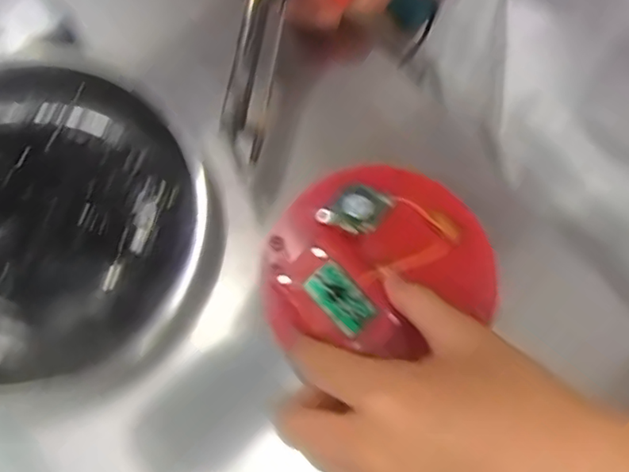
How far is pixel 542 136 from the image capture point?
0.411 meters

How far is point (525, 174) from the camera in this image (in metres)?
0.431

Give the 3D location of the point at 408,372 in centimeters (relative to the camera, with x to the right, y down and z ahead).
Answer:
(3.7, 5.4, 24.8)

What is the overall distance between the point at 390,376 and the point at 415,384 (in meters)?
0.010

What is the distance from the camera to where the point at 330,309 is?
31.0 centimetres

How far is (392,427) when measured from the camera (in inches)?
9.53

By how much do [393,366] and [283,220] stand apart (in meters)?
0.121

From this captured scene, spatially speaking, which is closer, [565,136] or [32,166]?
[32,166]

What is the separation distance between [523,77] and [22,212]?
1.052 feet

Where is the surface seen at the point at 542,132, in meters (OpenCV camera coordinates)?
(0.152, -0.071, 0.410)

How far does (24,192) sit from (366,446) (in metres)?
0.223

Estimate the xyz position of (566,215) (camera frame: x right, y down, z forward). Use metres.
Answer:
(0.173, -0.015, 0.427)

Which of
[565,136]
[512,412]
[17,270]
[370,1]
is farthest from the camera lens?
[565,136]

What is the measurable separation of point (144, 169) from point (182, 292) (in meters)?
0.088

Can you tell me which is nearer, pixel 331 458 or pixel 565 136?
pixel 331 458

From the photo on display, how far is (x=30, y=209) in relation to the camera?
32.1 cm

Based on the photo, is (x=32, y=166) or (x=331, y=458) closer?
(x=331, y=458)

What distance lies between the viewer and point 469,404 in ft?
0.779

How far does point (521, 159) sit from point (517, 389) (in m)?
0.230

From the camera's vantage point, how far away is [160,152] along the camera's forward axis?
352 millimetres

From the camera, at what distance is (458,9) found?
1.563 ft

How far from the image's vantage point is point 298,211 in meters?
0.343

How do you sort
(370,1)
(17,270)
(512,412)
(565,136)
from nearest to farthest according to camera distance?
(512,412), (17,270), (370,1), (565,136)
